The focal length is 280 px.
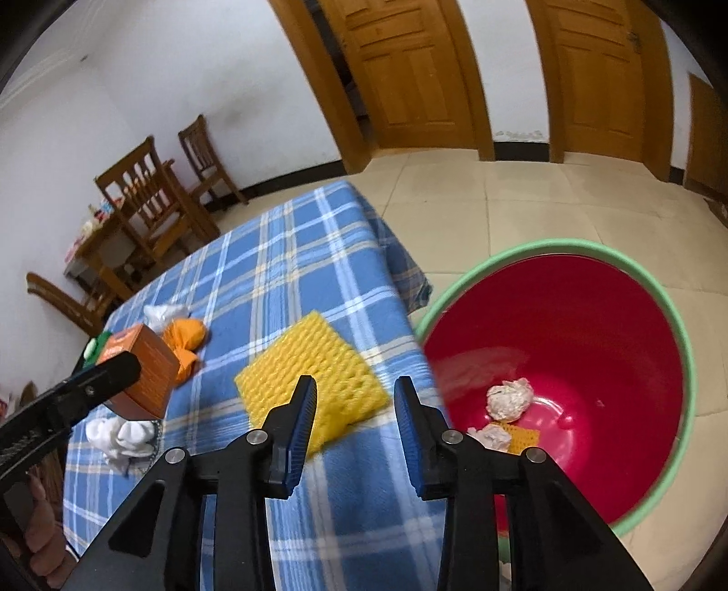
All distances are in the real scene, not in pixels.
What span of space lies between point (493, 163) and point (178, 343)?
5.625 ft

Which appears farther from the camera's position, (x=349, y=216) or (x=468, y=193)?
(x=468, y=193)

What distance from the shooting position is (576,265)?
0.192 meters

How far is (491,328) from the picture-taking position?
273 millimetres

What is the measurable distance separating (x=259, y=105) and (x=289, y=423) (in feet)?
6.865

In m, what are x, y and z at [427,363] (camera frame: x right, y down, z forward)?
(0.039, 0.030, 0.155)

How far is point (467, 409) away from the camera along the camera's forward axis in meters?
0.351

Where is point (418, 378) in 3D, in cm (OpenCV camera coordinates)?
(3.3, 3.7, 15.0)

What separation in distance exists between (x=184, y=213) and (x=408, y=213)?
1.241 m

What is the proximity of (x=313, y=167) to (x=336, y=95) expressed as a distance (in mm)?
569

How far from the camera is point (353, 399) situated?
0.475 feet

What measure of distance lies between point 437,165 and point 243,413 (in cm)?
172.8

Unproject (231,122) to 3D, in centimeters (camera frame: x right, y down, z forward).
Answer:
(-94.3, -140.5, 159.2)

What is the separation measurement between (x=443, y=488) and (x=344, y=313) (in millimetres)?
147

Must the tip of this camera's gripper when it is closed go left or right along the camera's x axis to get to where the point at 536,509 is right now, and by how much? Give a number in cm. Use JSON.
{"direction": "right", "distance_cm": 4.3}

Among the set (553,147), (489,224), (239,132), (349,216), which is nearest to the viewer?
(349,216)

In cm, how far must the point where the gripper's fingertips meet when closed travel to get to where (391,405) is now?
2.7

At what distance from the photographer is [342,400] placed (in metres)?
0.146

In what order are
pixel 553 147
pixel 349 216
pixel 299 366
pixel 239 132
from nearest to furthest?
pixel 299 366, pixel 349 216, pixel 553 147, pixel 239 132

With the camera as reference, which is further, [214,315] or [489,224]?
[489,224]

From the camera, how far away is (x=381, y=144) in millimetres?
1891

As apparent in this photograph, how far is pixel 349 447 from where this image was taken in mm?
137

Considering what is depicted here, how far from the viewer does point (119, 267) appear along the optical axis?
1.253 meters

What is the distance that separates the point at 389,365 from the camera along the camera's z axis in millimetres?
161

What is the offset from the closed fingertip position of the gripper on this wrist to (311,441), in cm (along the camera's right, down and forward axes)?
(-2.7, 3.4, 1.1)

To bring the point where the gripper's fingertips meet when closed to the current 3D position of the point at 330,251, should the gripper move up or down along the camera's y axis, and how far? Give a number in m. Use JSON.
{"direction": "up", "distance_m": 0.092}

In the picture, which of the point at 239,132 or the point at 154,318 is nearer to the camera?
the point at 154,318
